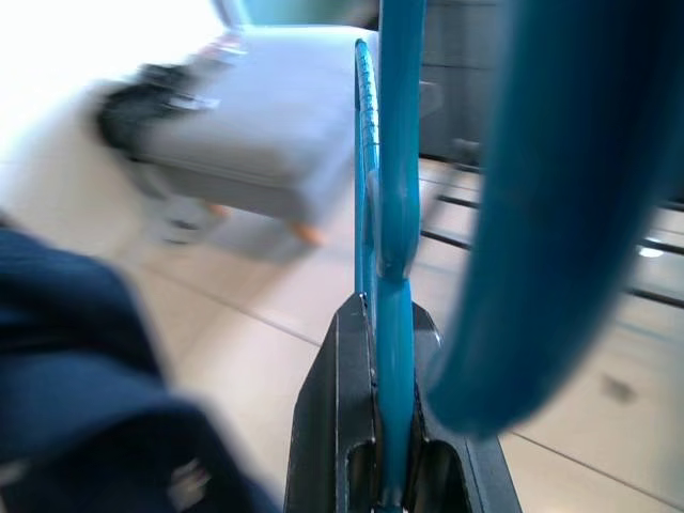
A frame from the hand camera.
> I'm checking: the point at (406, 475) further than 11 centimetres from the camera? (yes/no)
no
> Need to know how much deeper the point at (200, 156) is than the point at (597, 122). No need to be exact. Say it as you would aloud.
eighty-two centimetres
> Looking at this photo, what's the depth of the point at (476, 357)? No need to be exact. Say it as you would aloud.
six centimetres
